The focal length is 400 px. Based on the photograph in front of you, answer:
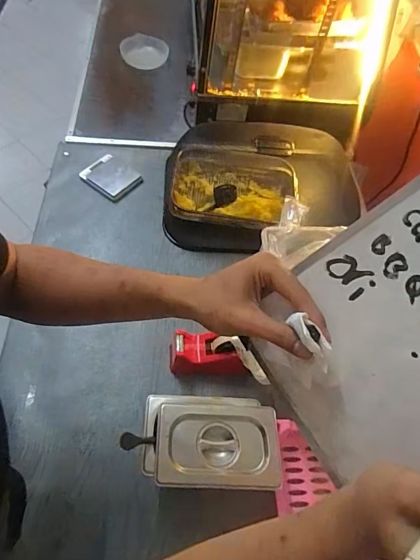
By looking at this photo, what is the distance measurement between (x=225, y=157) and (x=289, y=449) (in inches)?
26.85

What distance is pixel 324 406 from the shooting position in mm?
342

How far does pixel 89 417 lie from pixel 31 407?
0.101 m

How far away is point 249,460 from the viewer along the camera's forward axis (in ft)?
1.934

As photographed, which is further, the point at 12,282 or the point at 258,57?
the point at 258,57

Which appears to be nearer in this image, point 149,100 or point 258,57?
point 258,57

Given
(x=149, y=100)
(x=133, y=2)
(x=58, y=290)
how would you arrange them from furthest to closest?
(x=133, y=2), (x=149, y=100), (x=58, y=290)

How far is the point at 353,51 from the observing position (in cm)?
106.4

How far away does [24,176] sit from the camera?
2189 millimetres

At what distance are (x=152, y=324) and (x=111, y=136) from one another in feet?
1.924

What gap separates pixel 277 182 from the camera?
1.012 metres

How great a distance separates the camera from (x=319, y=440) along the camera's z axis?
1.138 ft

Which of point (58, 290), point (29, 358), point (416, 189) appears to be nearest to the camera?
point (416, 189)

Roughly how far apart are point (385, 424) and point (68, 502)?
1.697ft

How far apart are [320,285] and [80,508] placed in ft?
1.743

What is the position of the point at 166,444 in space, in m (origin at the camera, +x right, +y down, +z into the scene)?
(-0.065, 0.237, 0.589)

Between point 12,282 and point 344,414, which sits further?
point 12,282

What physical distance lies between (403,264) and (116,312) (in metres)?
0.273

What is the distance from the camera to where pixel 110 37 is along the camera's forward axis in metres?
1.395

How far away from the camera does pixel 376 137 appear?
1160mm

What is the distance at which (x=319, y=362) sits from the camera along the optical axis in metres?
0.314

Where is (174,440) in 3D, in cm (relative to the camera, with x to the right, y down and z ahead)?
(-5.2, 23.0, 58.6)

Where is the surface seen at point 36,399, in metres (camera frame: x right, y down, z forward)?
(-0.303, 0.207, 0.689)
